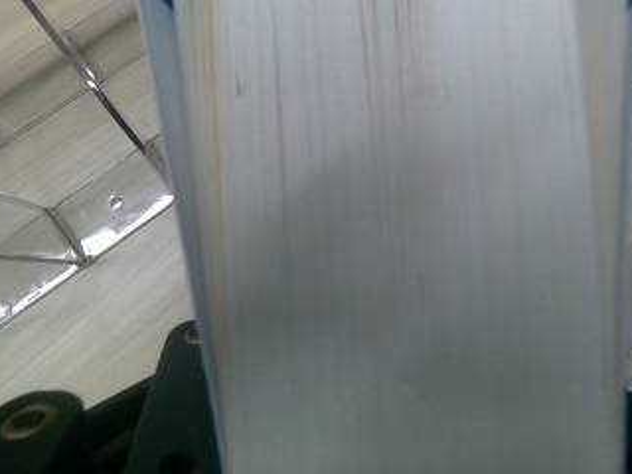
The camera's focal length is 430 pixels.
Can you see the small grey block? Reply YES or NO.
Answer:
NO
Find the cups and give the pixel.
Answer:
cups not found
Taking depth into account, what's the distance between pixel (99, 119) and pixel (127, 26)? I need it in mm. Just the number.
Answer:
71
